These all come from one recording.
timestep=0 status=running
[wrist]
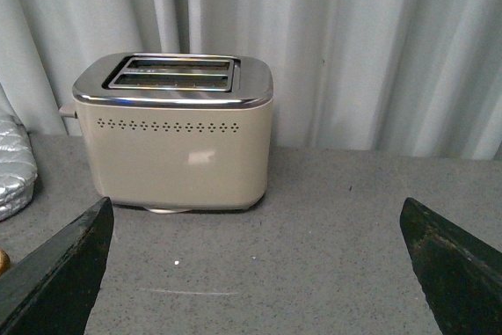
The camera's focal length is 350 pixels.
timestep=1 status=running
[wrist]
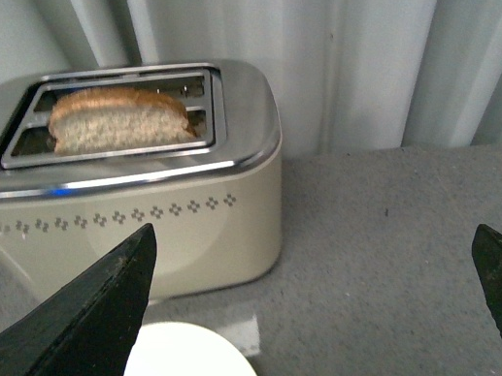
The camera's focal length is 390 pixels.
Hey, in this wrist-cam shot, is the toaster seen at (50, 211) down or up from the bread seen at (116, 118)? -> down
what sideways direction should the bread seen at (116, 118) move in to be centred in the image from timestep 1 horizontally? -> right
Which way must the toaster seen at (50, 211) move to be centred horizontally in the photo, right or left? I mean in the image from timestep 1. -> right
